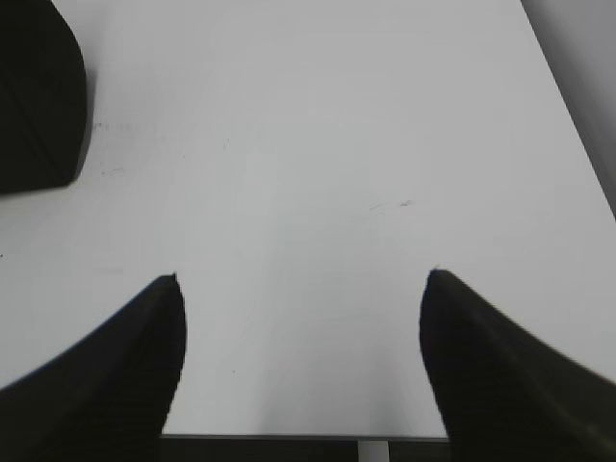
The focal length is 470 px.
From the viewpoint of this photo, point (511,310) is 34 cm away.
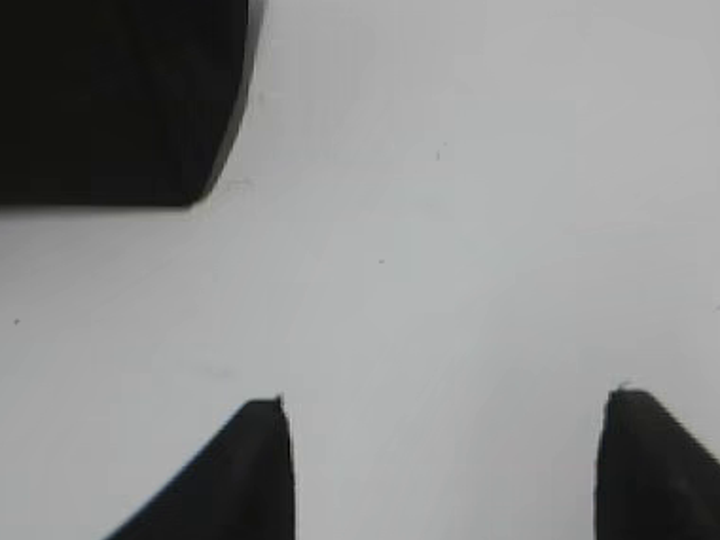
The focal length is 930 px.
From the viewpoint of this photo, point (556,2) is 48 cm away.
